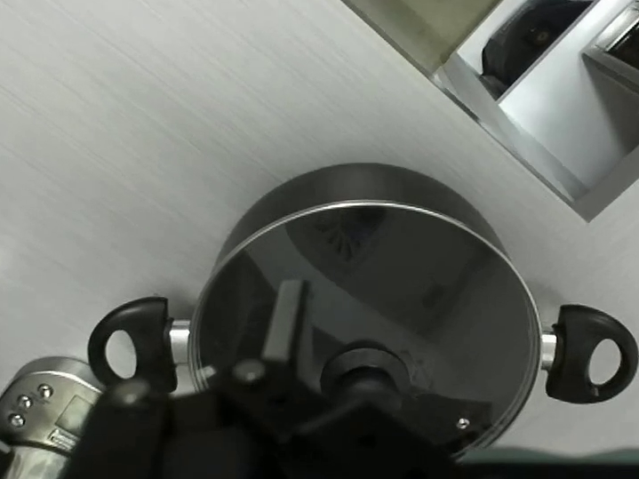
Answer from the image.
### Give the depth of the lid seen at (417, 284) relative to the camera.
The lid seen at (417, 284) sits about 44.0 cm away.

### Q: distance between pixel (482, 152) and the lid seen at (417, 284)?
Roughly 13.0 cm.

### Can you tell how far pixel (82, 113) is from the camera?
I'd say 50.5 cm.

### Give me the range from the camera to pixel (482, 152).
Looks like 49.9 cm.

